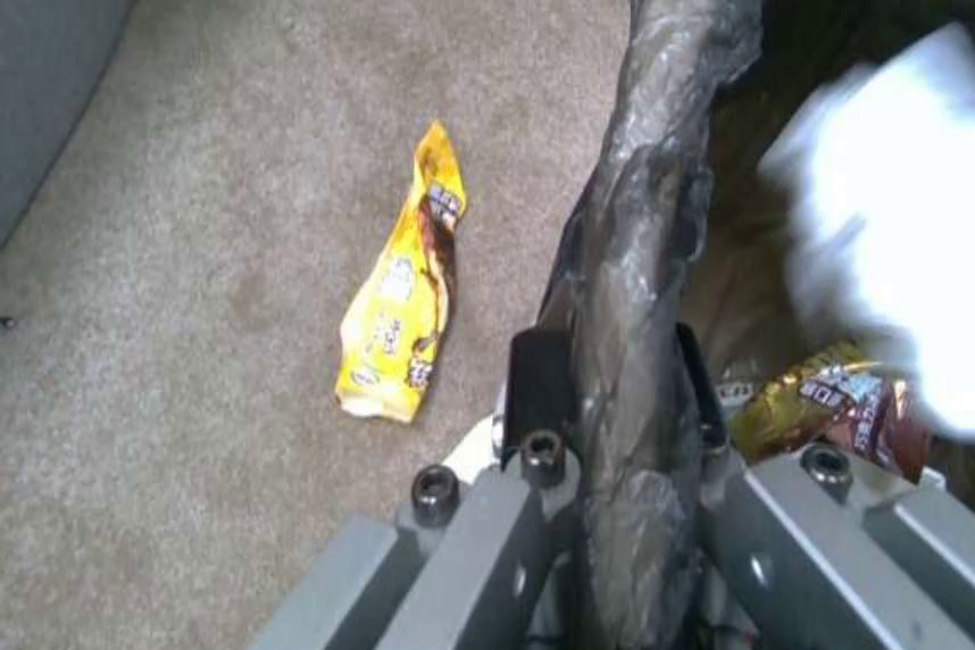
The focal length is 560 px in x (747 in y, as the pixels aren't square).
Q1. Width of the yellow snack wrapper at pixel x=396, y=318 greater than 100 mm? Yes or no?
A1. no

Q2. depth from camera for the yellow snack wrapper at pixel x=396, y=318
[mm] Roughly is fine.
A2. 450 mm

